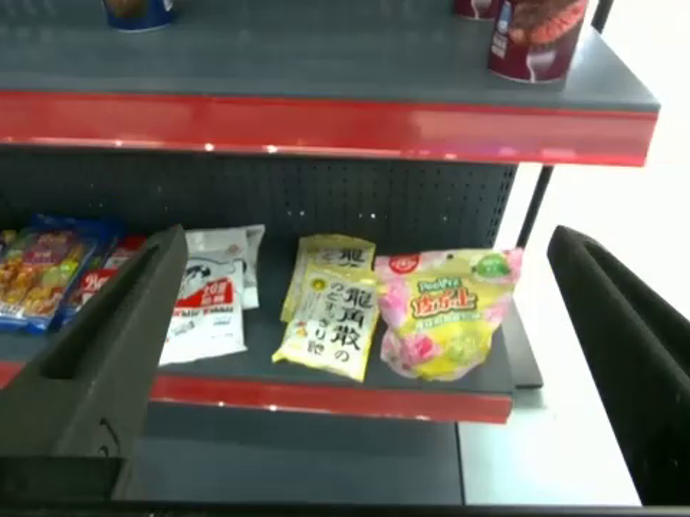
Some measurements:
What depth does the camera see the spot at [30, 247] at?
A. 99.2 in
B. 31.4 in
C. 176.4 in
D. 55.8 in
B. 31.4 in

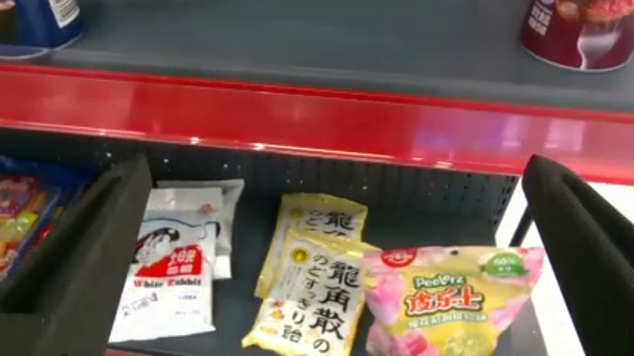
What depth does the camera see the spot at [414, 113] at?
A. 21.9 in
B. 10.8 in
B. 10.8 in

